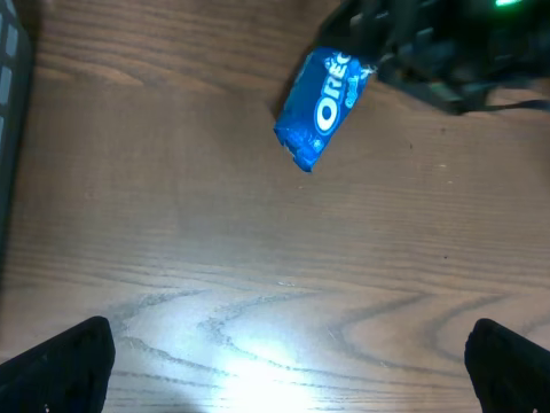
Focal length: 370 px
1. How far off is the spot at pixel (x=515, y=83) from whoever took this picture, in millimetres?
194 mm
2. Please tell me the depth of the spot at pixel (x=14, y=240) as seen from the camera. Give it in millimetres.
328 mm
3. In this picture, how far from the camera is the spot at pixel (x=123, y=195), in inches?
13.3 in
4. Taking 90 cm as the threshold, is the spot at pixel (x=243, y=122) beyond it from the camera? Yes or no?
No
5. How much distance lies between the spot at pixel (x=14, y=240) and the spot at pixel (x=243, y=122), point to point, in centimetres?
22.5 cm
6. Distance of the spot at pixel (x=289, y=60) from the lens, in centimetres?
35.3 cm
